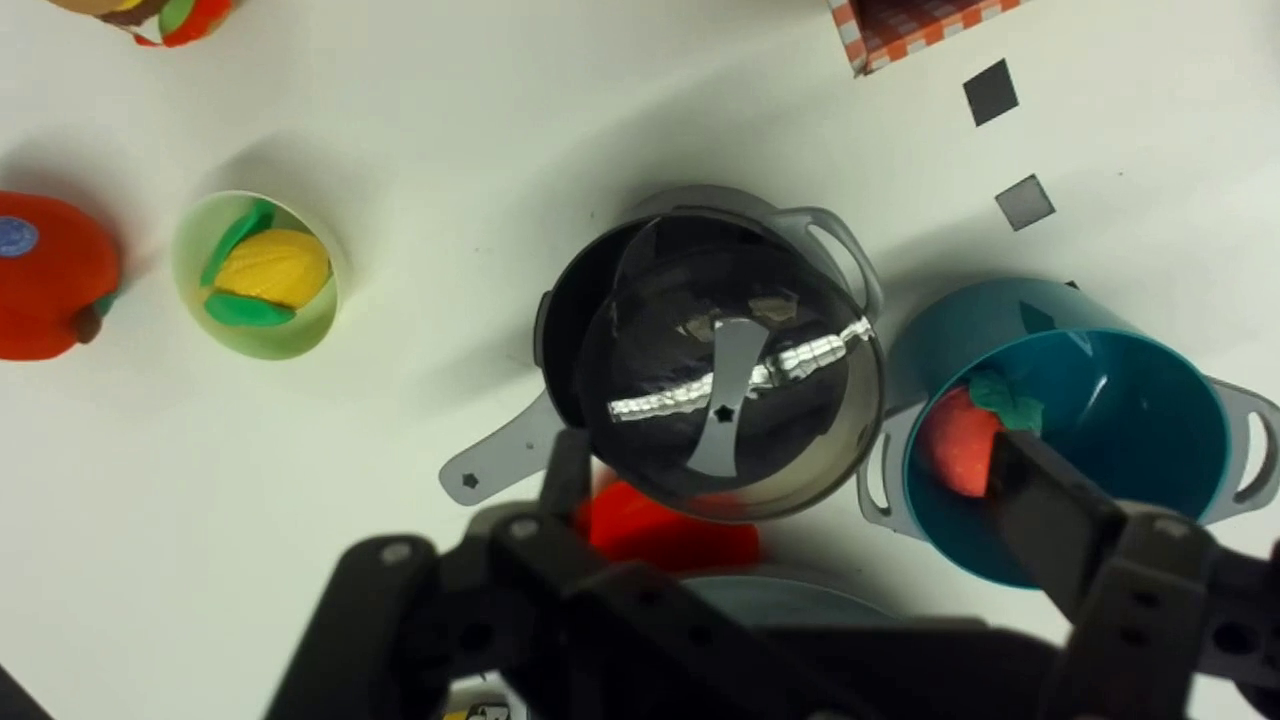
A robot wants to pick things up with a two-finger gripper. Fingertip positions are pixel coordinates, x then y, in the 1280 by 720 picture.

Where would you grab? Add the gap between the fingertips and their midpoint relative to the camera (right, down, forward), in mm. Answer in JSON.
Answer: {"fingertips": [[214, 183], [318, 355]], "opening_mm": 90, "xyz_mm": [-178, -43, 350]}

